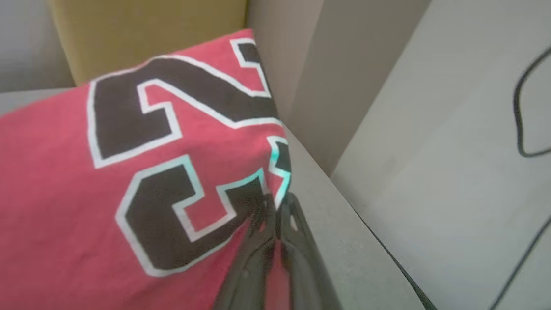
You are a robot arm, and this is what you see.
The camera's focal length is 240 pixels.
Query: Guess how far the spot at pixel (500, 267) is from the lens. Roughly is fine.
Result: 43 cm
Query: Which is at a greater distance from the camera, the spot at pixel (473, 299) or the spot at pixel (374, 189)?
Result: the spot at pixel (374, 189)
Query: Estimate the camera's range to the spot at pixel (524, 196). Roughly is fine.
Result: 39 cm
